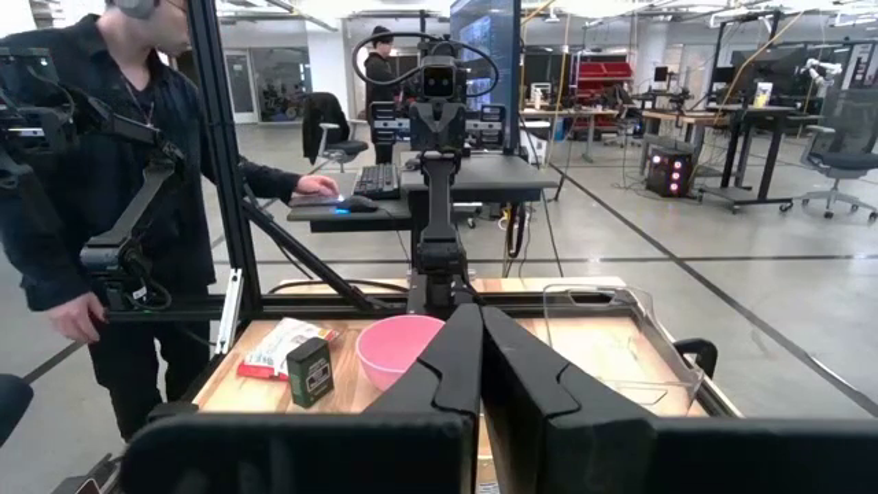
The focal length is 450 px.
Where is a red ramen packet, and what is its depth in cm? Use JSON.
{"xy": [264, 364], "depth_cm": 67.8}
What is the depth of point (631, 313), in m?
0.843
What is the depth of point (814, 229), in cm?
372.7
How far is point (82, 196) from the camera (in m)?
0.782
